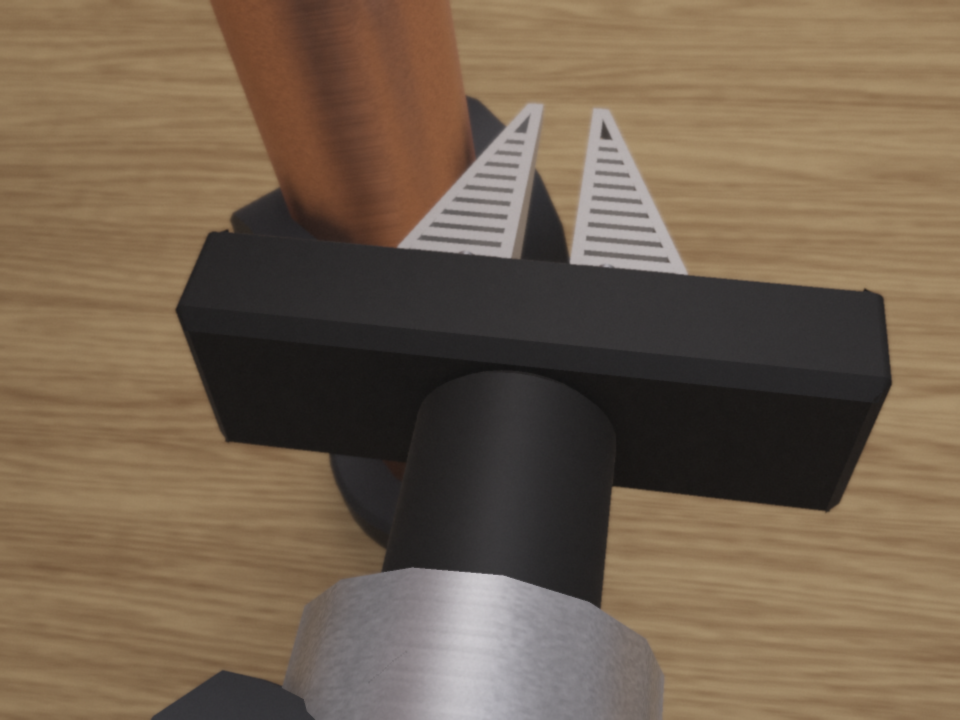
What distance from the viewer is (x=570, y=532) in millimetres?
220

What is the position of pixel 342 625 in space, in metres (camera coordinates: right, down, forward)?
(-0.025, 0.048, 0.197)

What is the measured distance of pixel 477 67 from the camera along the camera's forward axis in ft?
2.591

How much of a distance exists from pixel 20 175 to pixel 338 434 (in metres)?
0.599

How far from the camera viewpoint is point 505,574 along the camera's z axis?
0.209 m

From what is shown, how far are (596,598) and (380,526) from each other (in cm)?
34.7

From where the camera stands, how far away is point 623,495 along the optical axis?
0.590m

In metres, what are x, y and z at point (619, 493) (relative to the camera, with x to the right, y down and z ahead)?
(0.075, 0.072, 0.591)

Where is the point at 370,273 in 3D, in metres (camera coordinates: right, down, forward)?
(-0.025, -0.020, 0.254)

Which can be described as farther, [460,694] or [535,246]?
[535,246]

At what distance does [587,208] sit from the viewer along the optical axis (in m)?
0.292

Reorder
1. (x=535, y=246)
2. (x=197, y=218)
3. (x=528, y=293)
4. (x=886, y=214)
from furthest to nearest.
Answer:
(x=197, y=218) > (x=886, y=214) > (x=535, y=246) > (x=528, y=293)

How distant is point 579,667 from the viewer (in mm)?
188

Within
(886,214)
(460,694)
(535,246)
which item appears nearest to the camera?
(460,694)

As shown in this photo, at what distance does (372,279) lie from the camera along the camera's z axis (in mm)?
253

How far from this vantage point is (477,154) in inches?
16.72

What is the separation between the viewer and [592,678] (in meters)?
0.189

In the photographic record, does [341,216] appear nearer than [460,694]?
No

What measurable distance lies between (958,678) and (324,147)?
15.38 inches

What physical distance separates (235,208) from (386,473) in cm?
25.8

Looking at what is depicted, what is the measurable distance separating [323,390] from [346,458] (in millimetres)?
325

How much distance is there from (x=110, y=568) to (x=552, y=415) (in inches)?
17.17
